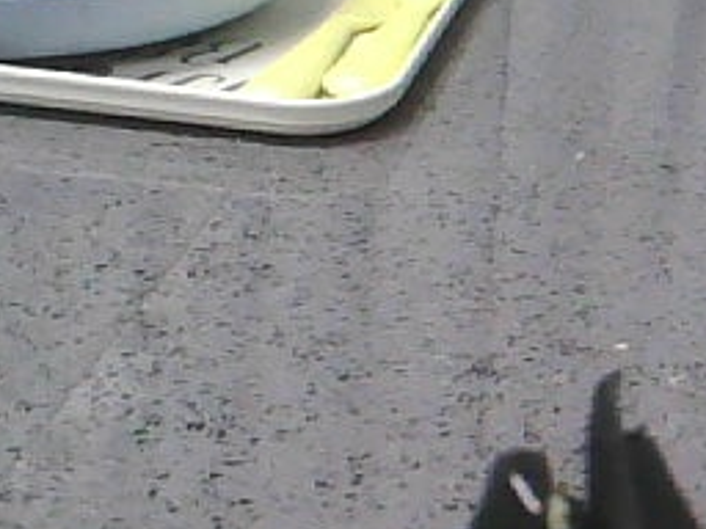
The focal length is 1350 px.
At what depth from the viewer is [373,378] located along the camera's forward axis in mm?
302

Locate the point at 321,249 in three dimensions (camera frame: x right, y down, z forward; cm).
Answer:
(-0.8, -0.4, 35.7)

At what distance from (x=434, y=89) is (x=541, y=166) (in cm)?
7.1

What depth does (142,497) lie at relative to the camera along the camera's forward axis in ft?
0.88

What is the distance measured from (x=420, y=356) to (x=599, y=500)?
209mm

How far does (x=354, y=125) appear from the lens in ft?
1.39

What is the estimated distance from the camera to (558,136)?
43.0 cm

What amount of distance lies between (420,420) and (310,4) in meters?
0.30

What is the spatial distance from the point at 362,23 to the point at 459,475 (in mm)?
279

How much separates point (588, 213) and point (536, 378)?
9.0 centimetres

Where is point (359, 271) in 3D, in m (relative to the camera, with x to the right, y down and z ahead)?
(0.002, 0.002, 0.347)

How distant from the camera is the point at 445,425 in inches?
11.28

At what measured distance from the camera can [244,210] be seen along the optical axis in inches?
14.81

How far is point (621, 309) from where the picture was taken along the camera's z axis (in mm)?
329

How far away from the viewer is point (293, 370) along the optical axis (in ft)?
1.00

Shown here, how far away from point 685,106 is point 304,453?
23.3 cm

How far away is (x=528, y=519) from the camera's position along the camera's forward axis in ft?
0.32

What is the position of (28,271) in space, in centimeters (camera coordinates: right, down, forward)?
(-7.7, 0.1, 34.7)
